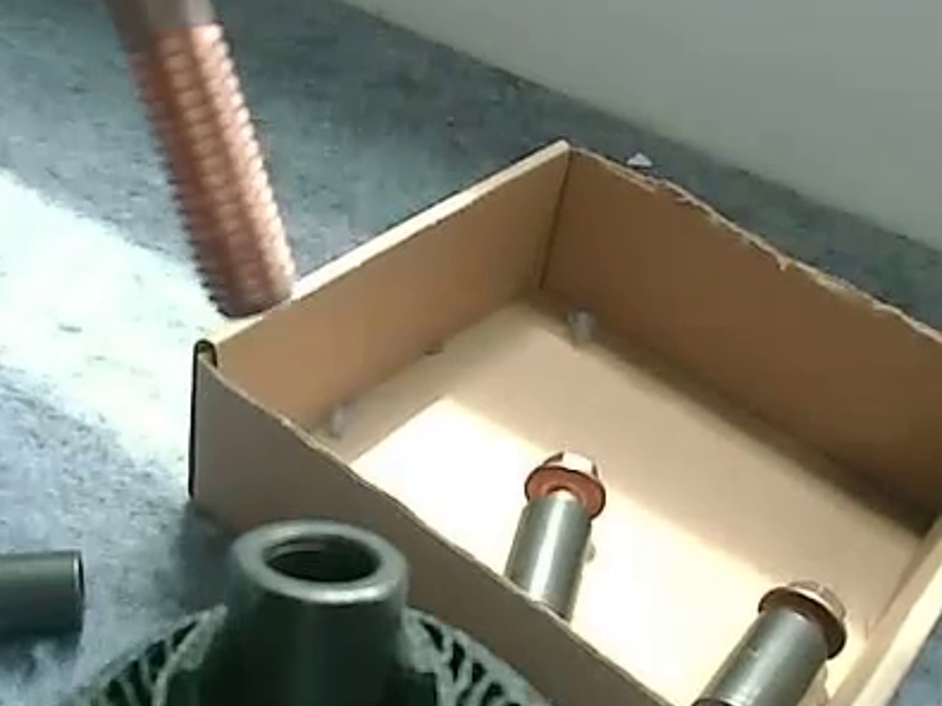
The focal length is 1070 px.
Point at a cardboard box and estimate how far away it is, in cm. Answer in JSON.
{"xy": [781, 428], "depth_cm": 32.0}
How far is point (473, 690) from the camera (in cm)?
10.8
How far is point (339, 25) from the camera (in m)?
0.496
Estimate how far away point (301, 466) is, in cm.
22.8
